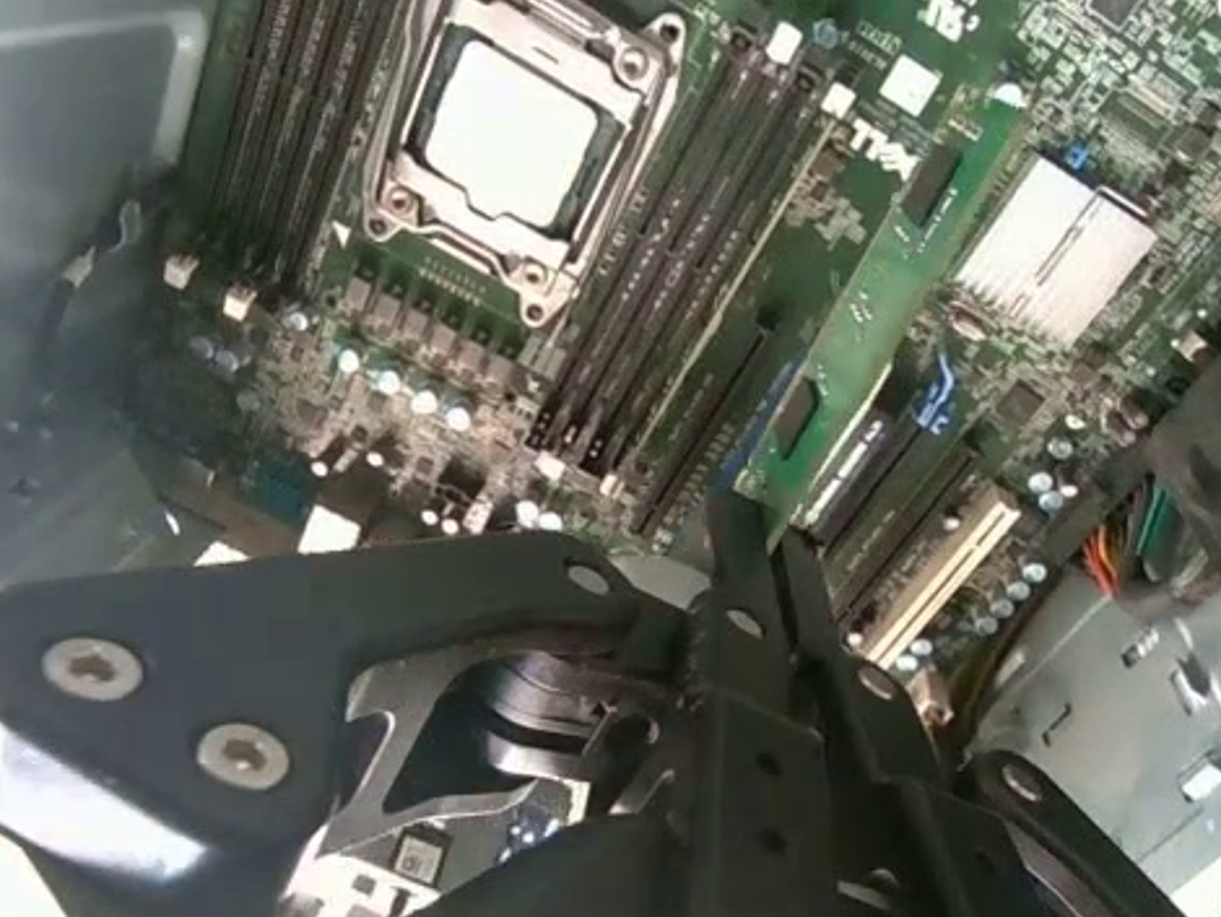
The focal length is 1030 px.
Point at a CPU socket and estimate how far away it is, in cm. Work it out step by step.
Location: (518, 144)
Endpoints: (392, 106), (636, 180)
Size in pixels = √((636 − 392)² + (180 − 106)²) = 255 px
Real size ≈ 7.6 cm
Distance from the camera = focal length × real size ÷ size in pixels = 1030 × 7.6 ÷ 255 = 30.7 cm
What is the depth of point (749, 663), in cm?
12.0
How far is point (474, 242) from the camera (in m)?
0.33
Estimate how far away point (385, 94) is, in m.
0.31
